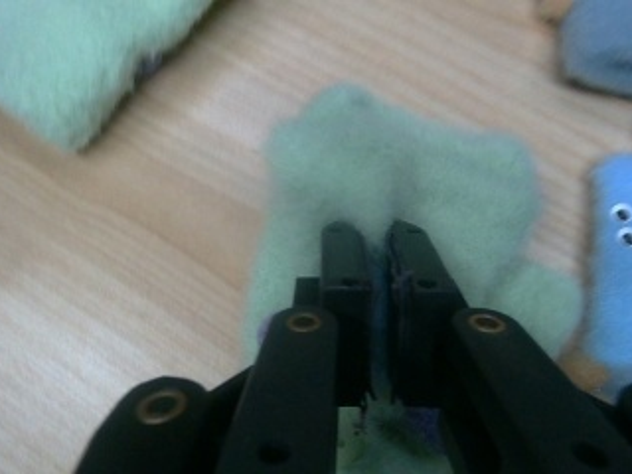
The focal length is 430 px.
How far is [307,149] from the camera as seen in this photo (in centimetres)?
9.7

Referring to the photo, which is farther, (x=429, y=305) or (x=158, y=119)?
(x=158, y=119)

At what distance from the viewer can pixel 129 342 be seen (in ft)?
0.390

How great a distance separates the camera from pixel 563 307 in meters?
0.098

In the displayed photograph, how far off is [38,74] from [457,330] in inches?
5.16

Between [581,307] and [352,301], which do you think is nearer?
[352,301]

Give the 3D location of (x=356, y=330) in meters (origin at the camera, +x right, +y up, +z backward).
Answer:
(0.007, -0.015, -0.069)

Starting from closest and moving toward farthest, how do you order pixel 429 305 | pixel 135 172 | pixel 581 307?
pixel 429 305
pixel 581 307
pixel 135 172

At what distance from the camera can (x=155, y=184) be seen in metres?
0.133

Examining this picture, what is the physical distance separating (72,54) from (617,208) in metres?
0.159

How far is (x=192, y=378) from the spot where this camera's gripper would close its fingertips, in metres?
0.055

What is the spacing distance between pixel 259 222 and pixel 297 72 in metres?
0.054

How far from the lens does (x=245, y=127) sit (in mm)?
138

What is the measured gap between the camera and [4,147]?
13.9 cm

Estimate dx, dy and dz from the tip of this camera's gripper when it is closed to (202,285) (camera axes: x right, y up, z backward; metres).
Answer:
(-0.044, -0.007, -0.011)

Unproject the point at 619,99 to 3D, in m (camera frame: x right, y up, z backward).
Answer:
(0.097, 0.044, -0.133)

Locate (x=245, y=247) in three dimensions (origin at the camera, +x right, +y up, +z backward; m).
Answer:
(-0.020, -0.003, -0.125)

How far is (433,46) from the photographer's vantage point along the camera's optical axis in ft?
0.472

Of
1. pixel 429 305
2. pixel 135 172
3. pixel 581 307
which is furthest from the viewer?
pixel 135 172

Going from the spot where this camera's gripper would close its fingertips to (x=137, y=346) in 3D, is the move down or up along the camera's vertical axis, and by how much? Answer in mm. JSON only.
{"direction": "down", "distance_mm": 24}

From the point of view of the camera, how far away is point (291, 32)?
0.148 meters

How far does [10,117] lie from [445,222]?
0.468 feet

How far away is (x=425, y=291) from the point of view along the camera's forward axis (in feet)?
0.219

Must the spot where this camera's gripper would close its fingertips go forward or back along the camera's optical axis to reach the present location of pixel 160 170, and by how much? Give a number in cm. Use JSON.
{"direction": "forward", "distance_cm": 2.2}

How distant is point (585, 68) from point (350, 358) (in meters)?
0.115

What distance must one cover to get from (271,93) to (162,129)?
3.7cm

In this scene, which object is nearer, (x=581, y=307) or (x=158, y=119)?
(x=581, y=307)
